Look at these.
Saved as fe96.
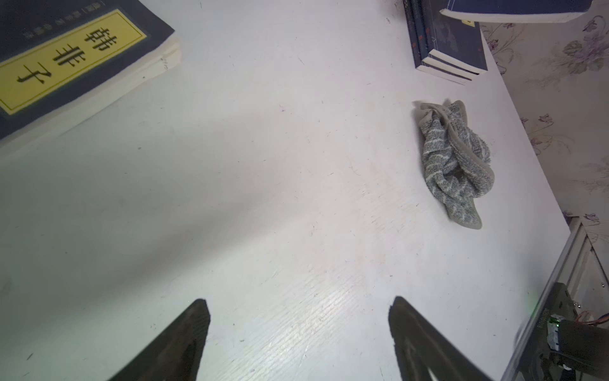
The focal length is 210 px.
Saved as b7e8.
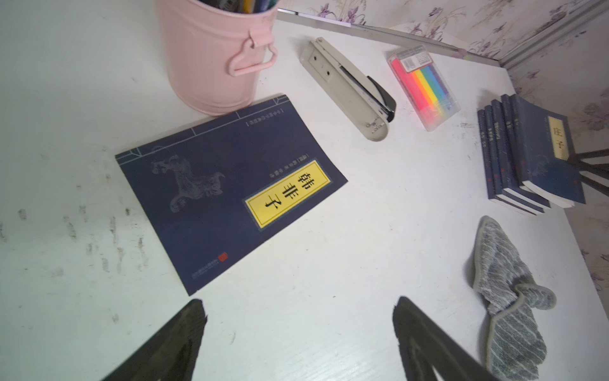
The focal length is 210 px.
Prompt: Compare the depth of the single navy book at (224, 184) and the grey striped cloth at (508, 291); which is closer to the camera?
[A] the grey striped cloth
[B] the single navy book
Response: B

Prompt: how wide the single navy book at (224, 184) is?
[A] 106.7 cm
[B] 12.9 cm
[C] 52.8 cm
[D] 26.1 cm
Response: B

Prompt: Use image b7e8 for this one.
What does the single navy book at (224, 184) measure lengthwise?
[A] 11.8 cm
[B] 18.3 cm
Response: B

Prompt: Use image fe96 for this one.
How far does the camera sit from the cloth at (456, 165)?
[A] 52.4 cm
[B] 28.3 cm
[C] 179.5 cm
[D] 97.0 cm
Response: B

